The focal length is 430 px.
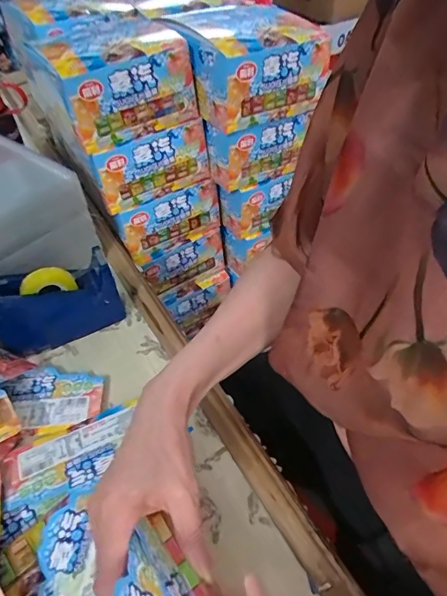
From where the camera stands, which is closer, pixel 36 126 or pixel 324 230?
pixel 324 230

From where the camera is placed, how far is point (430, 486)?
25.2 centimetres

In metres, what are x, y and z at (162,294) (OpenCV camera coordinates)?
(-0.097, -0.006, 0.693)

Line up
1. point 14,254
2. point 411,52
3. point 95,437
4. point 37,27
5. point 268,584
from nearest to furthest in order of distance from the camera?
1. point 411,52
2. point 268,584
3. point 95,437
4. point 14,254
5. point 37,27

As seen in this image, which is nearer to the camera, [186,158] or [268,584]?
[268,584]

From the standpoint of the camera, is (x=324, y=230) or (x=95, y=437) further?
(x=95, y=437)

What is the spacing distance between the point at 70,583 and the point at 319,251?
1.006 ft

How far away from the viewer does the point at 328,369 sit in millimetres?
305

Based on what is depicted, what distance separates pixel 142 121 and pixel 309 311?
346 millimetres

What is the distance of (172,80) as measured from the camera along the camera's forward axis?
51.1 cm

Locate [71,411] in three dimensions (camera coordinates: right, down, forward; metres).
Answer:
(-0.153, 0.114, 0.438)

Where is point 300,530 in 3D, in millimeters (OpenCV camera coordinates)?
(62, 187, 350)

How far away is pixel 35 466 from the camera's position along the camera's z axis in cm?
39.4

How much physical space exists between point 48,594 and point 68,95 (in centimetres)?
46.0

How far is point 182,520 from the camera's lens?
29.0 centimetres

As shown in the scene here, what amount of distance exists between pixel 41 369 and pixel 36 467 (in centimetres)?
11.4

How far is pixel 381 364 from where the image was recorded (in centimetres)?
24.8

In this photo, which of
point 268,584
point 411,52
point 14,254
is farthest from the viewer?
point 14,254

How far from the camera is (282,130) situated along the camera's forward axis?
1.894ft

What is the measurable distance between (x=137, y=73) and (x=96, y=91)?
0.168 feet

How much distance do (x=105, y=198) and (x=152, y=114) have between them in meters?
0.122

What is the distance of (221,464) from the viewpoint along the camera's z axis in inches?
15.87

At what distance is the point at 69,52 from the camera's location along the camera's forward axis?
0.494 m
